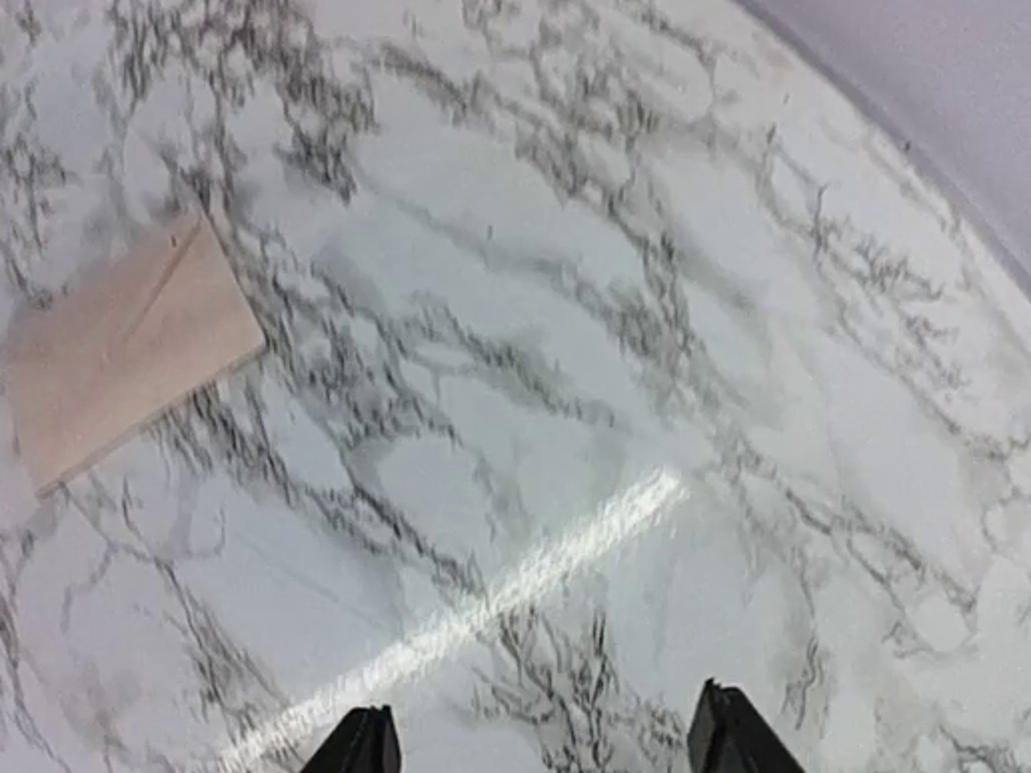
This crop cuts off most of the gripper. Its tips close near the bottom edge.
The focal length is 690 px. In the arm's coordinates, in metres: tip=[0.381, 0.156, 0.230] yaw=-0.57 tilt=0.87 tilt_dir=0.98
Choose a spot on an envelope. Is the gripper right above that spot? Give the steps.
Envelope: at (162, 320)
Spot straight below the gripper: (515, 700)
Offset right in the image ≈ -0.193 m
Offset up in the image ≈ 0.189 m
Image right, in the arm's axes = (cos(yaw), sin(yaw)) = (cos(-0.57), sin(-0.57)) = (0.842, -0.540)
Image up, in the arm's axes = (-sin(yaw), cos(yaw)) = (0.540, 0.842)
Move = offset right × image right + offset up × image up = -0.193 × (0.842, -0.540) + 0.189 × (0.540, 0.842) = (-0.060, 0.263) m
Goal = tip + move = (0.381, 0.156) + (-0.060, 0.263) = (0.321, 0.419) m
Length of the move = √((-0.060)² + 0.263²) = 0.270 m
Lined up (within 0.02 m)? 0.270 ≥ 0.02, so no
